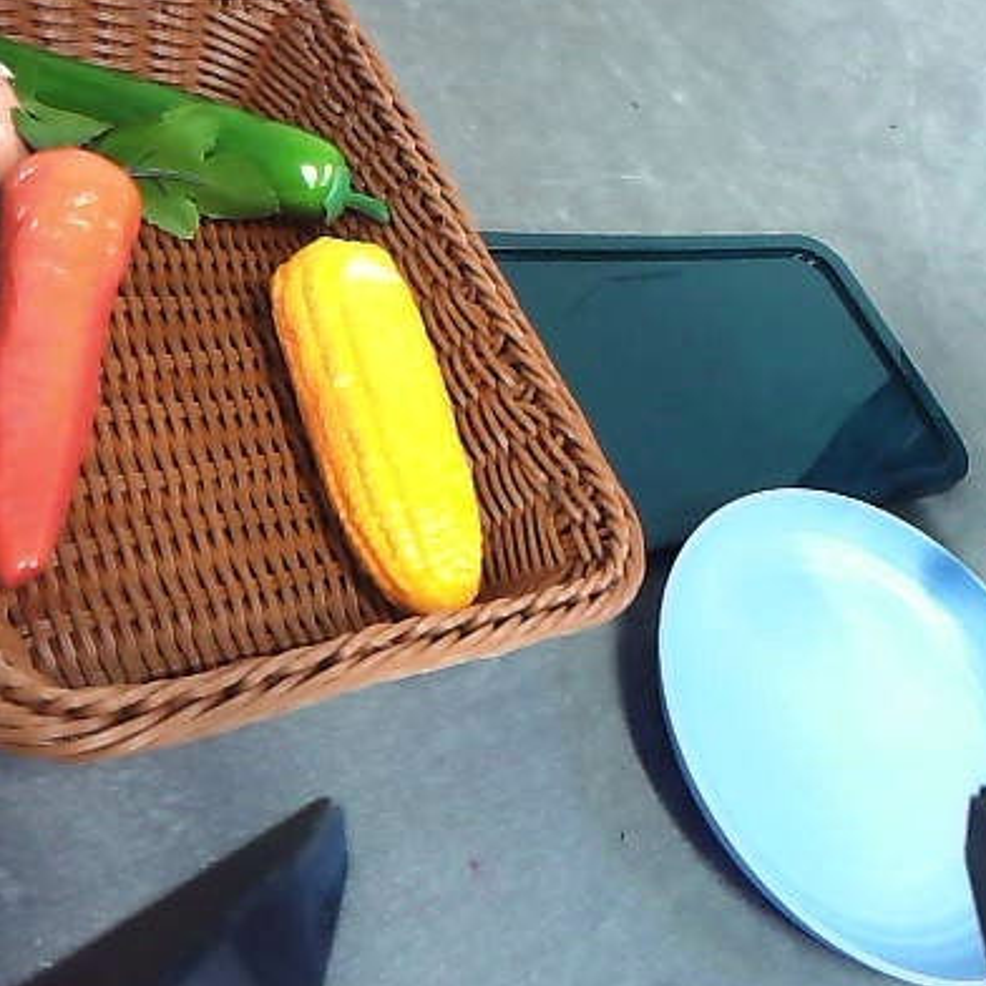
**Is the claim 'the red-orange carrot is not on the left side of the photo' correct?
1) no
2) yes**
1) no

**With x increasing rightward in the image, would sorting the list [the corn, the red-orange carrot] by descending x leave it unchanged?
1) yes
2) no**
1) yes

**Which half of the photo could you skip when looking for the part of the brown woven wicker basket at 202,604, left or right?
1) left
2) right**
2) right

**Viewing the camera frame through a mirror by mistake, on which side of the gripper would the corn seem to be, right or left?
1) left
2) right**
2) right

**Within the frame, could more equal-width items be lined up side by side to the right of the brown woven wicker basket at 202,604 than to its left?
1) yes
2) no**
1) yes

